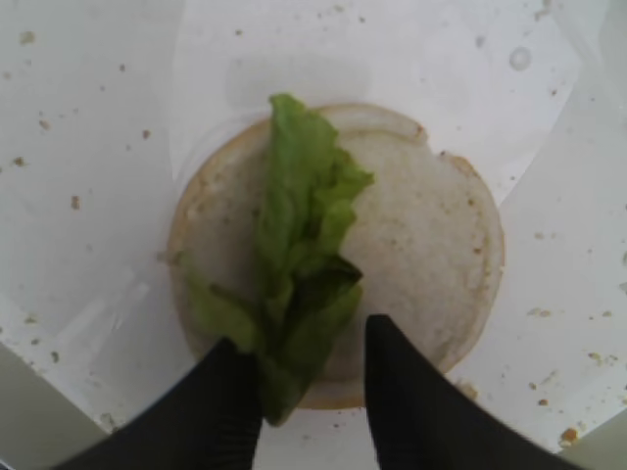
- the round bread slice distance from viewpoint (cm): 13.0
